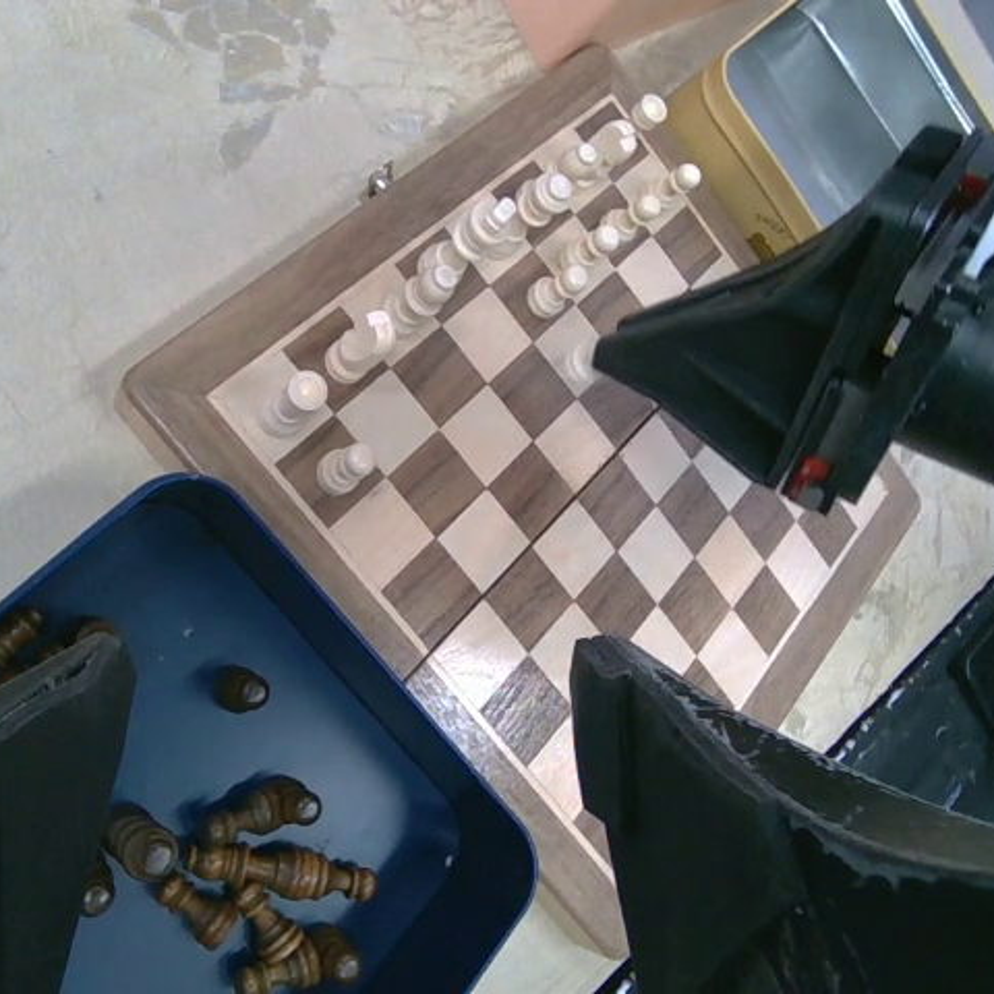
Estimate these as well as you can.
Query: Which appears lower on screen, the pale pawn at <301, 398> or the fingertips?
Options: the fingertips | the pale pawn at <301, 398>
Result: the fingertips
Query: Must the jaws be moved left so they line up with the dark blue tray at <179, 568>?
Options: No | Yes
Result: Yes
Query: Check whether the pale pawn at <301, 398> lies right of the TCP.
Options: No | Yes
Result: No
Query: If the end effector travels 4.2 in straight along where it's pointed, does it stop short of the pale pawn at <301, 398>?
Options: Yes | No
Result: Yes
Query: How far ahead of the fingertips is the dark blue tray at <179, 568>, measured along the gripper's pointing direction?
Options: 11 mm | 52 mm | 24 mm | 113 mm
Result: 113 mm
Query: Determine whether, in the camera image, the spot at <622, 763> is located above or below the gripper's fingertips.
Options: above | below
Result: below
